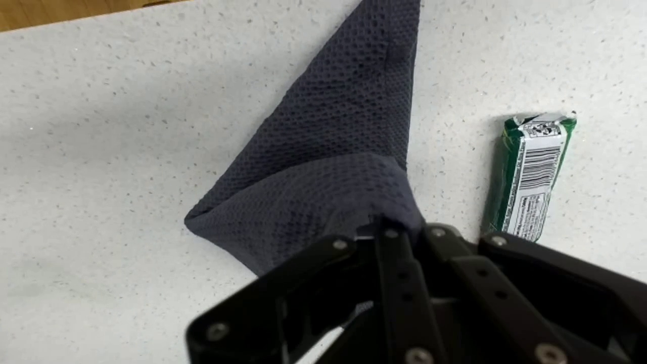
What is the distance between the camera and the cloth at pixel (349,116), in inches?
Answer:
9.8 inches
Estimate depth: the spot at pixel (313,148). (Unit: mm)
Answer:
257 millimetres
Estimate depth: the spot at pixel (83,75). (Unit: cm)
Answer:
25.2 centimetres
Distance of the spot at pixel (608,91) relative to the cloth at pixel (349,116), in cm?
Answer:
18.3 centimetres
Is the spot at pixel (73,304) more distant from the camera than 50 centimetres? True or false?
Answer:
False
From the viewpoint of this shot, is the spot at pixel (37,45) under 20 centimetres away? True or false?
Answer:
False
